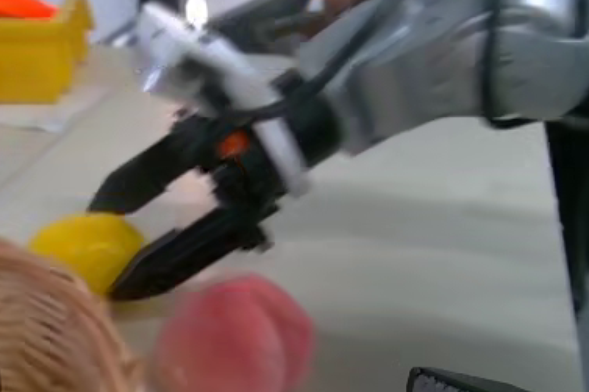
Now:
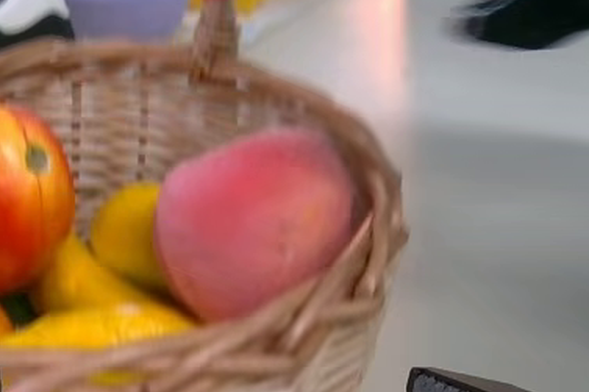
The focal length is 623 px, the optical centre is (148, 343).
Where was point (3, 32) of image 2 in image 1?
out of view
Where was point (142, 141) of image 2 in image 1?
out of view
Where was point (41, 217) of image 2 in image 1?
out of view
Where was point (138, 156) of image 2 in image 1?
out of view
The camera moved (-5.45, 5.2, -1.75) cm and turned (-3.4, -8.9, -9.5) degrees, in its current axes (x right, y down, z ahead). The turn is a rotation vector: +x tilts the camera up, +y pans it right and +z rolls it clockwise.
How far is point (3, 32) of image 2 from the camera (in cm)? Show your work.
In image 1: out of view, so can't triangulate
Depth ~ 37.6 cm
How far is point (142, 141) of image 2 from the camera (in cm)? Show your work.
In image 1: out of view, so can't triangulate
Depth ~ 28.5 cm
